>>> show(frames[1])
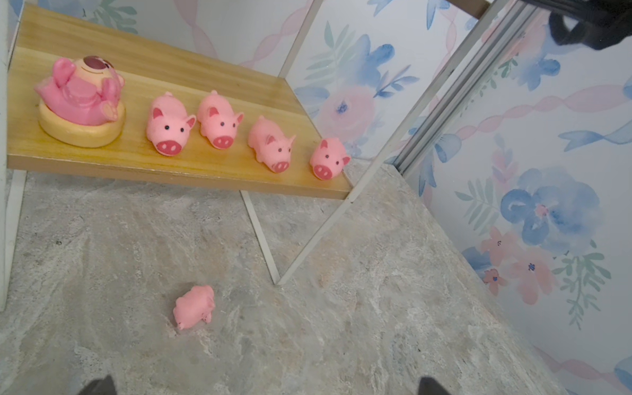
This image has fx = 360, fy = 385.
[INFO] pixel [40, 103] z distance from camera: 0.20 m
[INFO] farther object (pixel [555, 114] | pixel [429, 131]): pixel [429, 131]
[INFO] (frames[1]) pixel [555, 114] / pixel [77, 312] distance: 0.81 m
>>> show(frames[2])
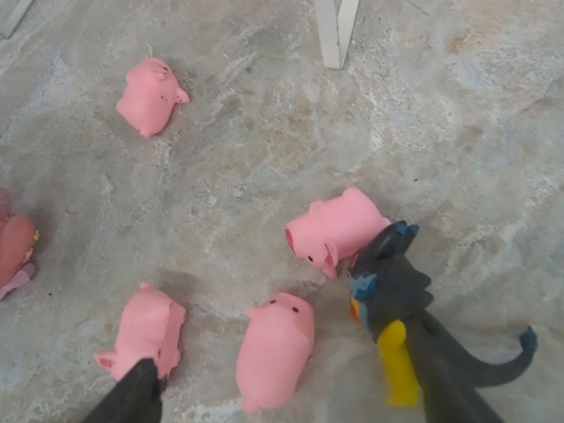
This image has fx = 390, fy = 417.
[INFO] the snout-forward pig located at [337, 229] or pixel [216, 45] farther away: pixel [216, 45]
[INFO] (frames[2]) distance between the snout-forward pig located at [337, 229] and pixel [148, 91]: 0.14 m
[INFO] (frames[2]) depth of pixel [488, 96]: 0.22 m
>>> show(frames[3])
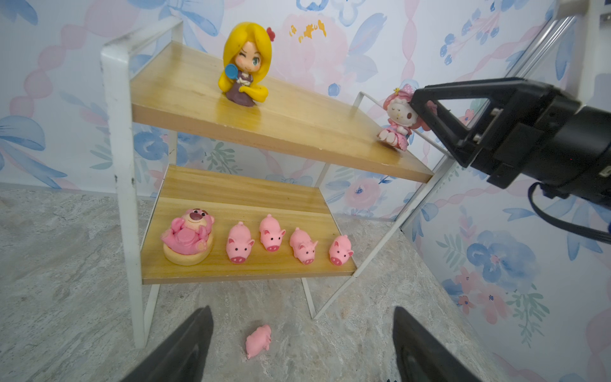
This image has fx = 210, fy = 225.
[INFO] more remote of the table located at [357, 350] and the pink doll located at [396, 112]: the table
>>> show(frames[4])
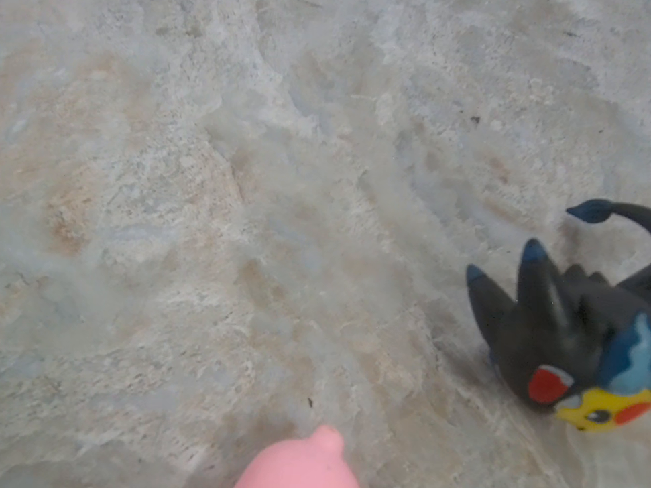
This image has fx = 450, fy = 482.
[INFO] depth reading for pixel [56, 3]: 0.21 m
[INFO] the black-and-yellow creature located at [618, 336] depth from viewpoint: 0.09 m
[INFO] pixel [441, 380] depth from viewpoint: 0.13 m
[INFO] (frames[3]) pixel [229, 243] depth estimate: 0.26 m
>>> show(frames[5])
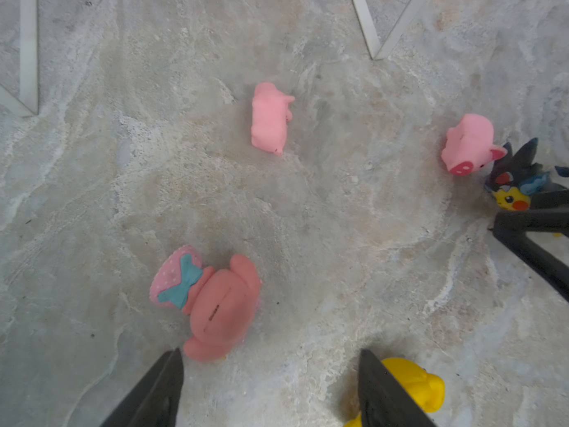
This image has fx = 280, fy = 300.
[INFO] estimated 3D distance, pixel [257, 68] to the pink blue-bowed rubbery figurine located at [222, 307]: 0.18 m
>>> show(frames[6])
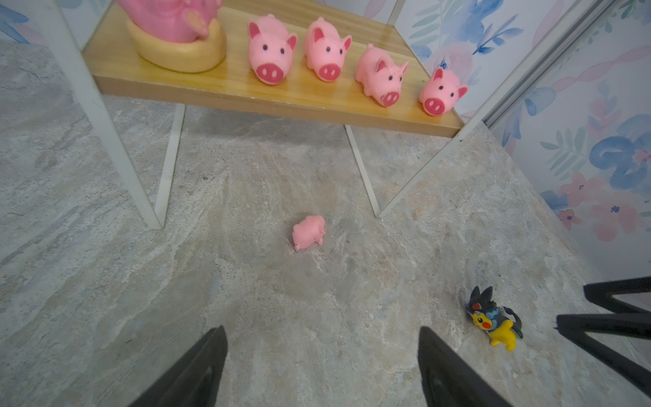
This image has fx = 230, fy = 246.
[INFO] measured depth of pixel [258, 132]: 0.36 m
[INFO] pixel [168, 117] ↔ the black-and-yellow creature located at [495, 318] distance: 0.49 m
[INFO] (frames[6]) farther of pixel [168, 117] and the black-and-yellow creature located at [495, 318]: pixel [168, 117]
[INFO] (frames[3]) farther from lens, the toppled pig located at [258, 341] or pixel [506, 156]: the toppled pig located at [258, 341]
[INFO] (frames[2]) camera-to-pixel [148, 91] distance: 0.24 m
